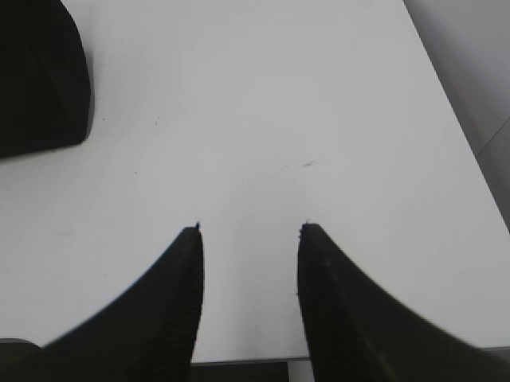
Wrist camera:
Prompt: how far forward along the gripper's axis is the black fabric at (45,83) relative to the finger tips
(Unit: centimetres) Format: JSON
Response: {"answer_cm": 26.2}

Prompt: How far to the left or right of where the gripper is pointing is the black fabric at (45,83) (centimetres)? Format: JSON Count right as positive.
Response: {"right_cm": -18.2}

